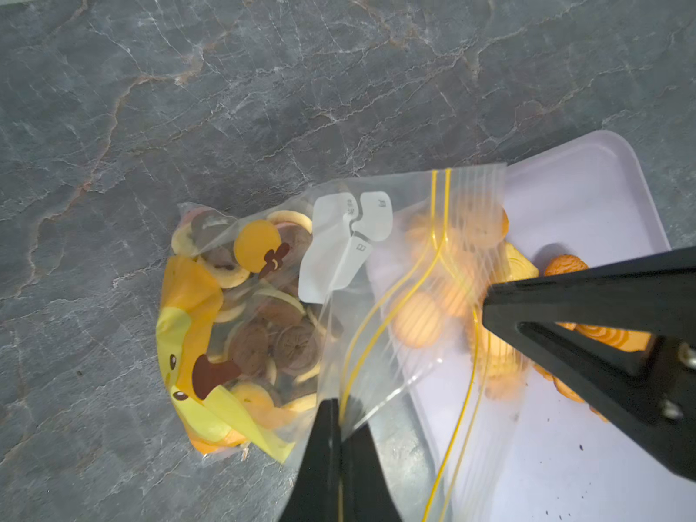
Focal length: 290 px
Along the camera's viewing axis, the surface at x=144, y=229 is 20.0 cm out.
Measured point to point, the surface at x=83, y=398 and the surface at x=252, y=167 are 18.6 cm apart.
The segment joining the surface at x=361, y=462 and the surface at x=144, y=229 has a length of 20.7 cm.
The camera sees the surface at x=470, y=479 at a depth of 23.9 cm.
